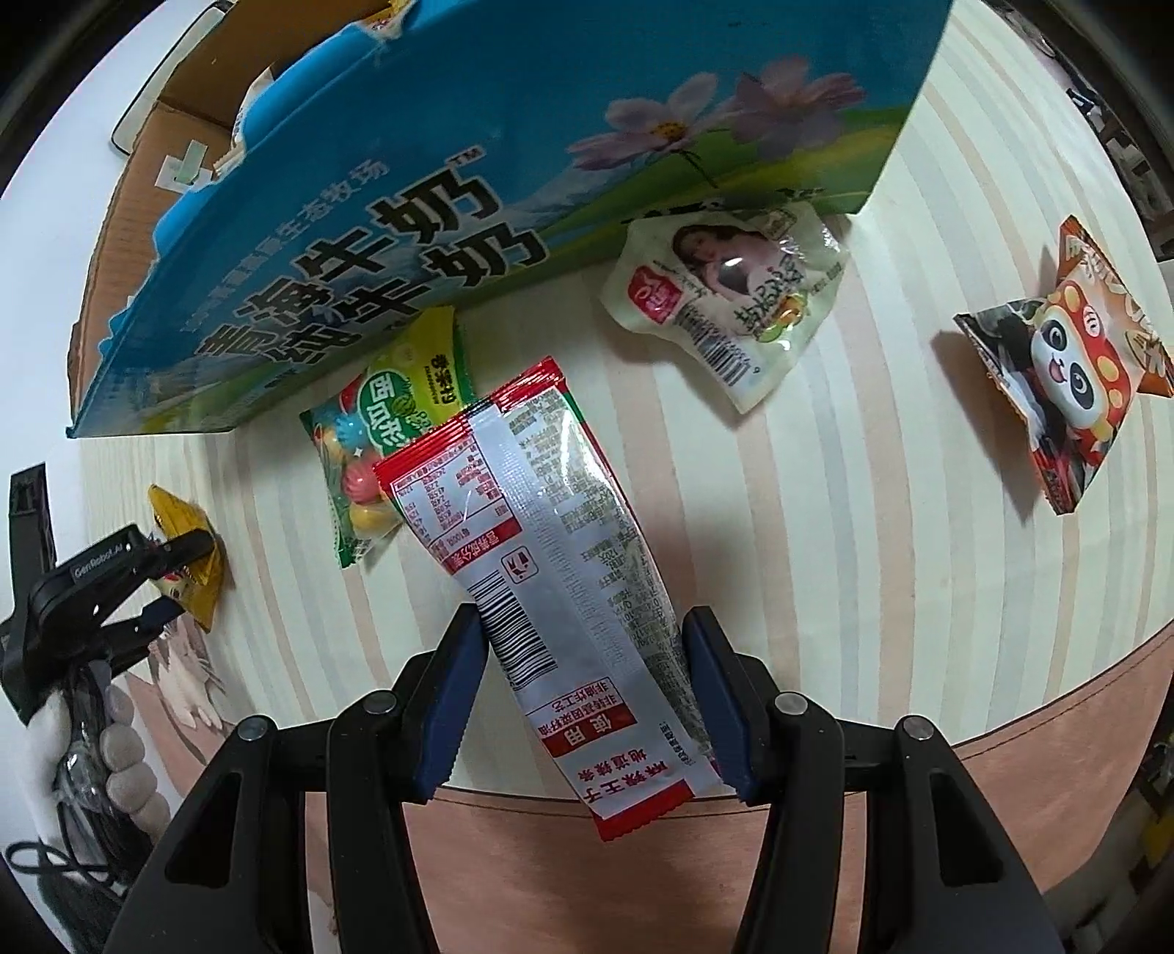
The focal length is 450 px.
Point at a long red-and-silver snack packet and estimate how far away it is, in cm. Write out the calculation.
Pixel: (543, 579)
Endpoints: (493, 648), (655, 563)
Apparent size = √((655 − 493)² + (648 − 563)²) = 183 px
Physical size ≈ 4.5 cm
Depth = focal length × physical size / apparent size = 450 × 4.5 / 183 = 11.1 cm
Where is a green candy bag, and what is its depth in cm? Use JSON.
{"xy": [388, 418], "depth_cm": 15.8}
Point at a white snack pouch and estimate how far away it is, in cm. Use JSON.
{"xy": [726, 293], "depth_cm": 11.9}
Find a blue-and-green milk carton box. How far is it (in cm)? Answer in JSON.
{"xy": [412, 197], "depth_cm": 8.4}
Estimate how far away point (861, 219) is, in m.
0.124
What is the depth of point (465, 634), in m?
0.097
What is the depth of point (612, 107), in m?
0.067
